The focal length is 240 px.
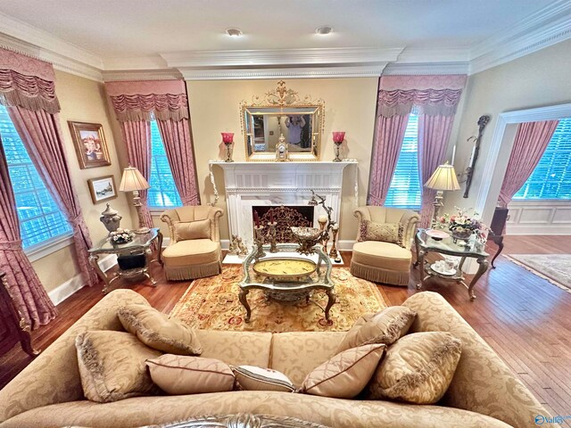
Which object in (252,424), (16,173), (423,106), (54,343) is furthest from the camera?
(423,106)

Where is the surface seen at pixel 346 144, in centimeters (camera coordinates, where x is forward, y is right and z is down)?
(368, 95, -109)

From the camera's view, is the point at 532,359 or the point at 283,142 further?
the point at 283,142

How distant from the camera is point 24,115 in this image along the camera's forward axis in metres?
2.41

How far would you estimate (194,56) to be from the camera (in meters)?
3.20

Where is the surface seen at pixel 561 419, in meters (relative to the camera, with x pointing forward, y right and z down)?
(1.58, 1.86, 1.38)

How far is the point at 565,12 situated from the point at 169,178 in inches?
198

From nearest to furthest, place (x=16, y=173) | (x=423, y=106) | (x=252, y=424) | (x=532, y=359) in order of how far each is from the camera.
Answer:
(x=252, y=424) < (x=532, y=359) < (x=16, y=173) < (x=423, y=106)

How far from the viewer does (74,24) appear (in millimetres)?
2363

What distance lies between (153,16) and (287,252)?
2.77 meters

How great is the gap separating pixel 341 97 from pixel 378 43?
0.76 m

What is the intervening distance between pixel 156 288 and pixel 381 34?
4.15 m

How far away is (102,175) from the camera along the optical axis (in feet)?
11.6

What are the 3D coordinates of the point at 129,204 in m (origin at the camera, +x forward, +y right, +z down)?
(4.10, -2.71, -0.16)

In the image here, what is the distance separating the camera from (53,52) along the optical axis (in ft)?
8.79

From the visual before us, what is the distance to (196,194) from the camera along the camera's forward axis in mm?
3926

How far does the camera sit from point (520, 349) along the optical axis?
214cm

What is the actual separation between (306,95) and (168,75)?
82.1 inches

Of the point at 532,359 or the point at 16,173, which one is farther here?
the point at 16,173

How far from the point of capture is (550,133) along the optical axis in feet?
13.1

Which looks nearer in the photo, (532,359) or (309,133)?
(532,359)

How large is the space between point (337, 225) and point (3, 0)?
165 inches

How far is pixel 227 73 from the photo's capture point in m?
3.37
